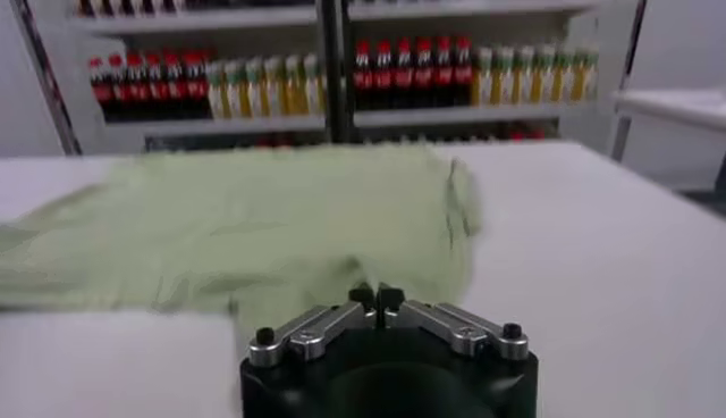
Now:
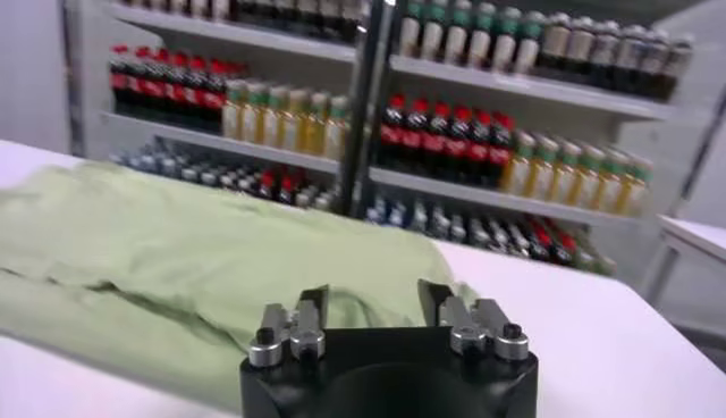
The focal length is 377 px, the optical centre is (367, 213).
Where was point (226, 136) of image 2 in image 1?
[216, 120]
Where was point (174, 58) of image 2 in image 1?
[145, 59]
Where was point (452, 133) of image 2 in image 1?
[417, 65]
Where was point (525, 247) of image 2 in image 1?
hidden
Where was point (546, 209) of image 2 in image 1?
[515, 113]
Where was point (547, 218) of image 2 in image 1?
[518, 121]
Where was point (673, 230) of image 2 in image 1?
[621, 101]
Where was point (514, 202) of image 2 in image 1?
[486, 114]
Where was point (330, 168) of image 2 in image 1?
[317, 125]
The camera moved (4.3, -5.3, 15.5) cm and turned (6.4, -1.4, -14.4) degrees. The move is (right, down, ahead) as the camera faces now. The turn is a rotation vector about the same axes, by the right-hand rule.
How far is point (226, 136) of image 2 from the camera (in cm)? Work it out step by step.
Match in image 1: (216, 120)
Lens distortion: small
With the camera's turn undone = (216, 120) rotated by (-6.4, 1.4, 14.4) degrees = (252, 132)
Parallax in x = 252 - 226 = 26 px
Pixels from centre = 252 - 367 = -115 px
Depth = (focal length · move right - pixels from centre · move ahead) / parallax = (377 · 4.3 - (-115) · 15.5) / 26 = (1621.1 - (-1782.5)) / 26 = 3403.6 / 26 = 130.9 cm
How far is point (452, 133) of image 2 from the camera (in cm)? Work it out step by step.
Match in image 1: (417, 65)
Lens distortion: small
With the camera's turn undone = (417, 65) rotated by (-6.4, 1.4, 14.4) degrees = (454, 128)
Parallax in y = 128 - 133 = -5 px, too small to triangulate
Depth by eye ≈ 121.0 cm
